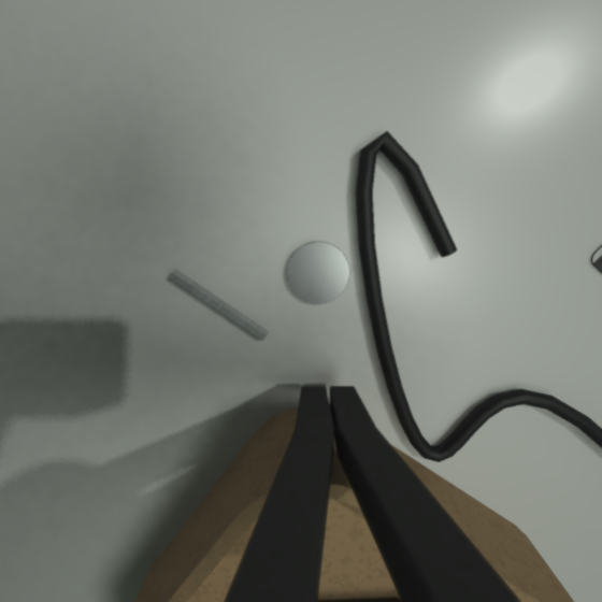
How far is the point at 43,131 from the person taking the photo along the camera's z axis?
0.103 meters

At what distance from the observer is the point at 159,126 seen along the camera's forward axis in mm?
103

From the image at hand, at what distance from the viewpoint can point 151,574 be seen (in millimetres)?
135

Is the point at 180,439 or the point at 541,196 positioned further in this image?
the point at 180,439

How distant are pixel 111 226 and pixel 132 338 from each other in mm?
39

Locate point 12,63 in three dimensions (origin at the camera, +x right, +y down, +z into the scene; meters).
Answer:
(-0.086, -0.071, 0.099)

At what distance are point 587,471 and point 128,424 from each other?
0.594ft

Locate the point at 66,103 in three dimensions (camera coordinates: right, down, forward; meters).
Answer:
(-0.072, -0.060, 0.101)

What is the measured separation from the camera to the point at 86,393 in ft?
0.405

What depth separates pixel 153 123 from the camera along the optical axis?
10.2 cm

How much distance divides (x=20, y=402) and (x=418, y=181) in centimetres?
16.1

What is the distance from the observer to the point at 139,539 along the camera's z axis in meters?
0.139

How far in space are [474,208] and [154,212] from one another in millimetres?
105

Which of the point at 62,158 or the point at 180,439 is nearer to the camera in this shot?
the point at 62,158

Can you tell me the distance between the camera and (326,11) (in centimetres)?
9.6

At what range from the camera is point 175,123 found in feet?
0.336
